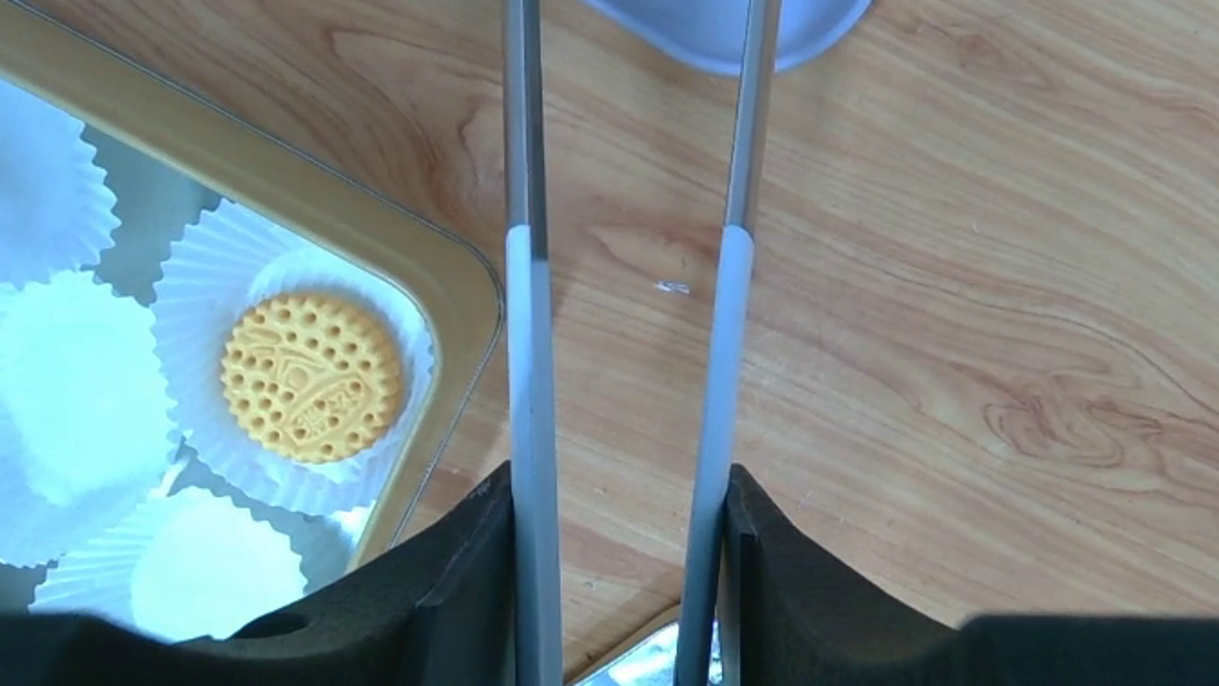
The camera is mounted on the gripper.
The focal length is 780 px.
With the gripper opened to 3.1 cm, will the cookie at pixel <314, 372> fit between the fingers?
nope
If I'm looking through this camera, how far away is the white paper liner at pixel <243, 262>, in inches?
The white paper liner at pixel <243, 262> appears at a camera distance of 8.1 in.
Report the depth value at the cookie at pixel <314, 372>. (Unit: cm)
Looking through the camera, the cookie at pixel <314, 372> is about 21.2 cm away.
